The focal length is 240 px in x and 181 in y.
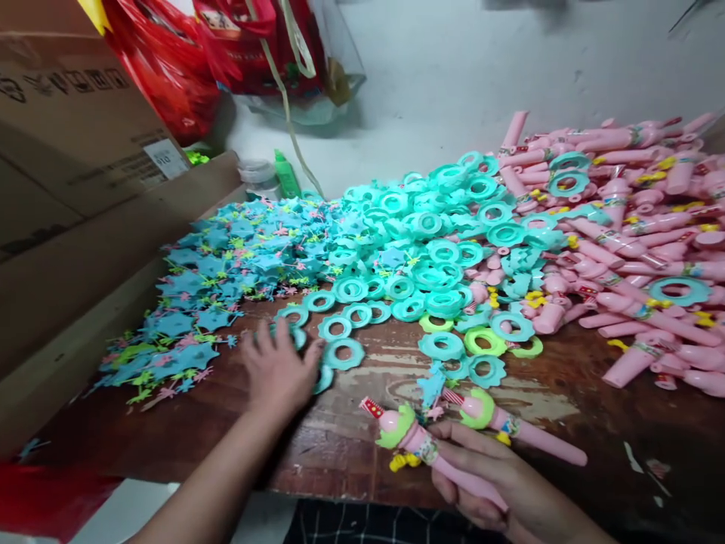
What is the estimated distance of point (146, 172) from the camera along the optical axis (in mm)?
425

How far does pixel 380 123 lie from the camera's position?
54.2 cm

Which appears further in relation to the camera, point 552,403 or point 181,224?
point 181,224

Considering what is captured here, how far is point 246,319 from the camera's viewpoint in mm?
440

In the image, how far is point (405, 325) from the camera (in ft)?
1.356

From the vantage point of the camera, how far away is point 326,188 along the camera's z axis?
0.676 m

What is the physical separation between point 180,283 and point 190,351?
0.484 ft

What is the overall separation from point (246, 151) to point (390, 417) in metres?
0.814

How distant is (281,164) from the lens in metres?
0.646

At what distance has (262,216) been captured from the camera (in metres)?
0.527

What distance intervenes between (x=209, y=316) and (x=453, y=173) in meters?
0.561

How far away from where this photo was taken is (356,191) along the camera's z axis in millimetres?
559

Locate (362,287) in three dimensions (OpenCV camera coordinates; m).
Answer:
(0.002, 0.037, 0.433)

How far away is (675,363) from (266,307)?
2.095 ft

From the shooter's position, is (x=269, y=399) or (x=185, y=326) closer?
(x=269, y=399)

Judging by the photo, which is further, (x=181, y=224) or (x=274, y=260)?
(x=181, y=224)

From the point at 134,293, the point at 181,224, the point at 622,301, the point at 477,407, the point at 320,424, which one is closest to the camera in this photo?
the point at 477,407

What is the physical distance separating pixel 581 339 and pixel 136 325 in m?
0.759

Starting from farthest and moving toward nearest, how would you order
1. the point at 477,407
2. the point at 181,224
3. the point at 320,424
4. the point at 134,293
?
1. the point at 181,224
2. the point at 134,293
3. the point at 320,424
4. the point at 477,407

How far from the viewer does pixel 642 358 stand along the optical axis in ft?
1.058

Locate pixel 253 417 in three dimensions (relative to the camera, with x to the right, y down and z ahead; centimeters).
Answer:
(-12.4, 22.1, 27.8)

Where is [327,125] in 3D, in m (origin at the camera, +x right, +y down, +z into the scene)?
(-0.079, -0.453, 0.549)

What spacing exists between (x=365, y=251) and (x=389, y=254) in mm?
73
